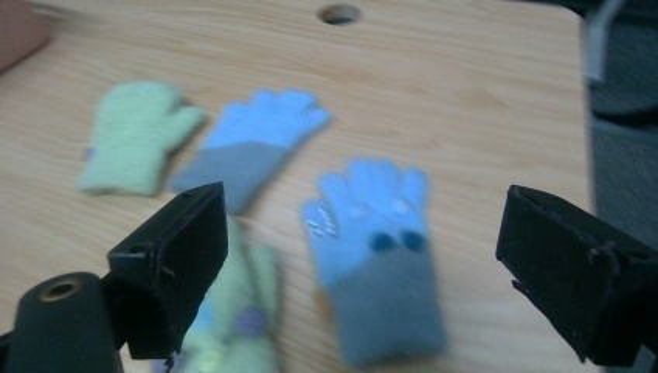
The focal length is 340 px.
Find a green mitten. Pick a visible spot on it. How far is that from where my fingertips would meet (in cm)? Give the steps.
Where the fingertips would meet: pixel (355, 205), depth: about 11.2 cm
Green mitten: pixel (146, 120), depth: about 26.5 cm
Ahead = object depth - fingertip depth = 26.5 - 11.2 = 15.3 cm
Right of the fingertips: about -15.2 cm
Down from the fingertips: about -5.8 cm
Straight-line distance = sqrt(ahead^2 + right^2 + down^2) = sqrt(15.3^2 + (-15.2)^2 + (-5.8)^2) = 22.3 cm
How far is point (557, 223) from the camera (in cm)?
7.0
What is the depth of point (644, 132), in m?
1.02
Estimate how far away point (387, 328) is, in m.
0.17
